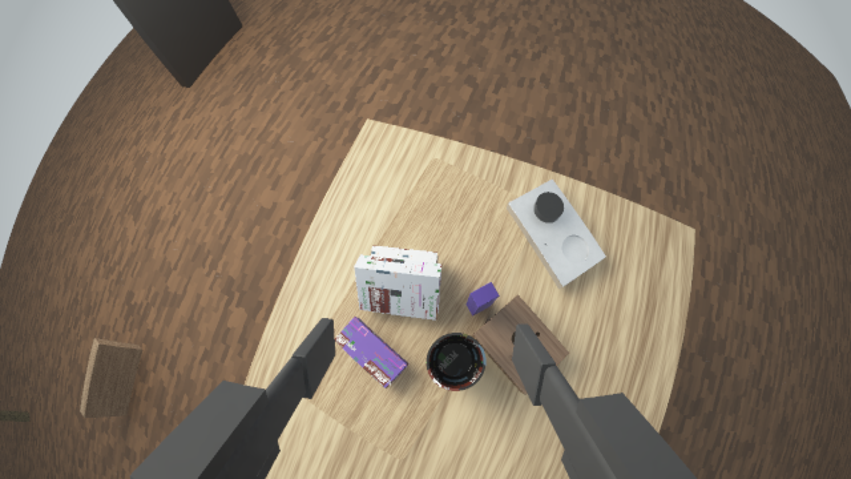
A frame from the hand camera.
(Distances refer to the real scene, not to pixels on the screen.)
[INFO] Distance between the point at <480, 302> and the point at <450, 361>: 13.3cm
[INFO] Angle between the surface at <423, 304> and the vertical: 39 deg
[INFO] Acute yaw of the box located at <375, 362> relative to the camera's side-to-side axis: 41 deg
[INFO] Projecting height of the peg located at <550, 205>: 1.8cm
